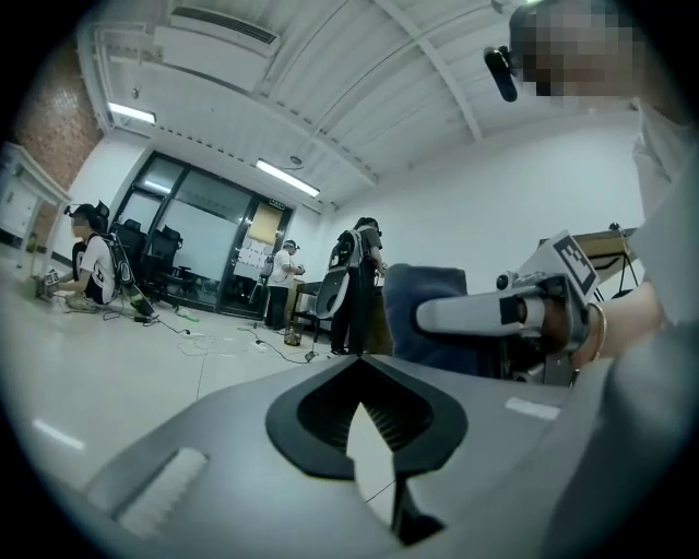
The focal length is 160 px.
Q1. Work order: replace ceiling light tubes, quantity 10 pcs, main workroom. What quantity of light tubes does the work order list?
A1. 10 pcs

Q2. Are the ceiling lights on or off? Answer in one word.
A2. On

Q3. Does the gap between the lens and the point at x=414, y=292 exceed 0.3 meters?
A3. no

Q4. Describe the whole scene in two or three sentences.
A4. A wide fisheye view shows a bright room with white walls, a pale shiny floor and dark-framed glass doors at the back. Several people wearing head-mounted gear are in the room, one low to the floor on the left and others standing near tables. Close to the camera on the right, a person with a blurred face has a grey and black device at their hand, beside a dark blue object.

Q5. Let me know the depth of the spot at x=397, y=187. Round it.
A5. 2.4 meters

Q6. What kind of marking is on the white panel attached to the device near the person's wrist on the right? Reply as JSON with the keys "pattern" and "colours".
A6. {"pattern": "blocky square marker", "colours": ["black", "white"]}

Q7. I'd like the distance from the camera to the spot at x=252, y=158. Round it.
A7. 2.5 meters

Q8. Estimate how far the point at x=414, y=292 lies from the spot at x=252, y=158 in the physical scene. Round it.
A8. 3.8 meters

